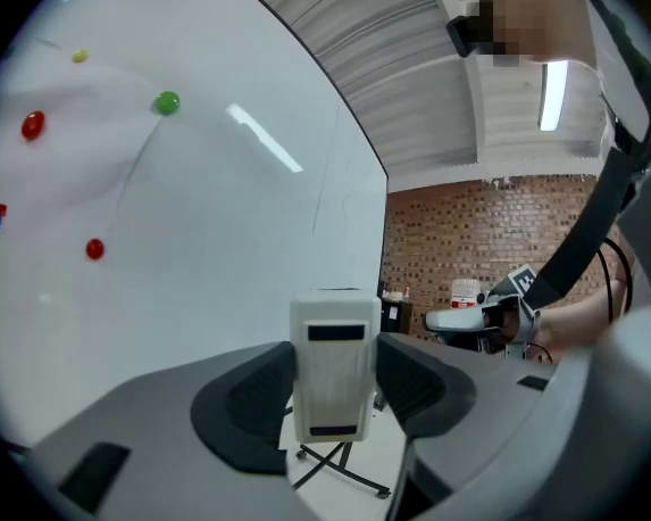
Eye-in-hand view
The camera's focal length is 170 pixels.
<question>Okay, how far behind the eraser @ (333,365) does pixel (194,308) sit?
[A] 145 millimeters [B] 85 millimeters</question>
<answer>A</answer>
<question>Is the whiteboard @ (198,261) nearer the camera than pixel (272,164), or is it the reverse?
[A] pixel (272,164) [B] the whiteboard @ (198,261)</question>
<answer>B</answer>
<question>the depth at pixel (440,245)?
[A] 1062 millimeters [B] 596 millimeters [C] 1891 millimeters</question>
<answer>C</answer>
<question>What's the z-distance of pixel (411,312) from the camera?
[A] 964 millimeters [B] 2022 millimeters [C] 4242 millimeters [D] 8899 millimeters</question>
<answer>B</answer>
